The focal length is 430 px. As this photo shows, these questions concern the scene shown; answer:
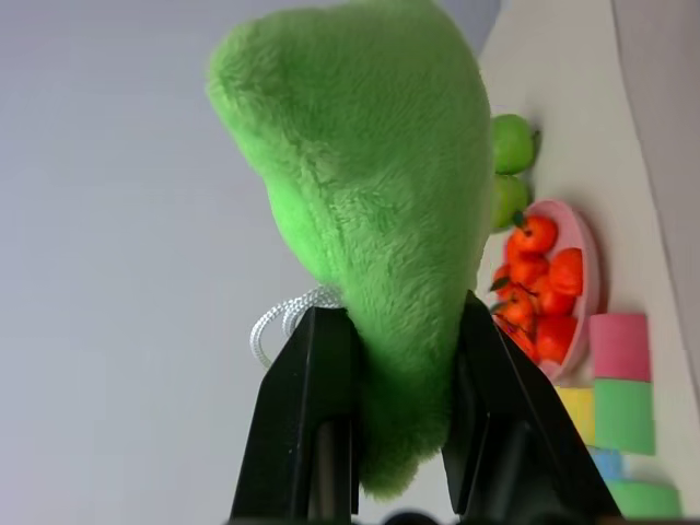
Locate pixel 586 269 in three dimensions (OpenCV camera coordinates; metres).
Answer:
(0.190, 0.005, 0.343)

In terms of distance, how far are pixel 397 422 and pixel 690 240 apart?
295 mm

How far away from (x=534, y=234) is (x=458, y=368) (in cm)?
39.7

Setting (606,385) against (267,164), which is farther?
(606,385)

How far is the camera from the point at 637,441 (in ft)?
0.945

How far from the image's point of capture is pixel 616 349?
1.007ft

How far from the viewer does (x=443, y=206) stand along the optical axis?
6.7 centimetres

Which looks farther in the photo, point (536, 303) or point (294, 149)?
point (536, 303)

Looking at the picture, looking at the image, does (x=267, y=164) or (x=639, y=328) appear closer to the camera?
(x=267, y=164)

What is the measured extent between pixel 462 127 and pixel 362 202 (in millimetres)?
20

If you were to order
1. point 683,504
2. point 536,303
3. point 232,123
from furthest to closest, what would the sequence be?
point 536,303
point 683,504
point 232,123

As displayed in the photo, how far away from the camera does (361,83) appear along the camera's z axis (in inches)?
2.49

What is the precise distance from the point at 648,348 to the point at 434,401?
30.0cm

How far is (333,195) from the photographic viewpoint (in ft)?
0.222

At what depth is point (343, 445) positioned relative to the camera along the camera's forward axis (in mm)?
62

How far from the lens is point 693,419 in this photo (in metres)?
0.257

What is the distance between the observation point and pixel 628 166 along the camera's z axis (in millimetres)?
339

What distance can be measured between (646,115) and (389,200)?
14.04 inches

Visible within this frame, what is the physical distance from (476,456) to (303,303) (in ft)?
0.136

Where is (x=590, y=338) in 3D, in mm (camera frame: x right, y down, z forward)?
(186, 58, 331)

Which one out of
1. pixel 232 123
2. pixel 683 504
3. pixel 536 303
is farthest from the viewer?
pixel 536 303

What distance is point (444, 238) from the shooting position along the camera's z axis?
68 millimetres

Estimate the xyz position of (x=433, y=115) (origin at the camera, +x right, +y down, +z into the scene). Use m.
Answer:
(0.013, -0.023, 0.066)
